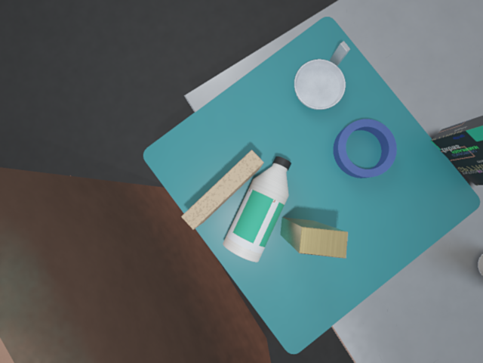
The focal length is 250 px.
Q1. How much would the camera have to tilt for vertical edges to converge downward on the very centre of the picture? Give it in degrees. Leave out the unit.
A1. 4

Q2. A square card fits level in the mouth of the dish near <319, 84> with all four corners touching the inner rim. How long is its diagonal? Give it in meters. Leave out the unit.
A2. 0.089

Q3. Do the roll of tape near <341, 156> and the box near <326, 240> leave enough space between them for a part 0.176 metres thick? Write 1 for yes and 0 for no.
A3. 0

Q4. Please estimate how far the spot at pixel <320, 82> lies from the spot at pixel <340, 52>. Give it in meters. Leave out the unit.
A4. 0.056

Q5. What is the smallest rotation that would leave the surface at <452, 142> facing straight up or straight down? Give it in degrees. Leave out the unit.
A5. 90

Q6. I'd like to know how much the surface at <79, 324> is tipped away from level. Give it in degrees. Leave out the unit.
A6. 90

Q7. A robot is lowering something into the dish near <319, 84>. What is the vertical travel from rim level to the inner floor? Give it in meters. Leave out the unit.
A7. 0.012

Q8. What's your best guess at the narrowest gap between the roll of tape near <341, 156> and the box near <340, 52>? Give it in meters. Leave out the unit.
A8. 0.112

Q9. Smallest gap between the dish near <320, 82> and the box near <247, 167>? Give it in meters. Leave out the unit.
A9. 0.141

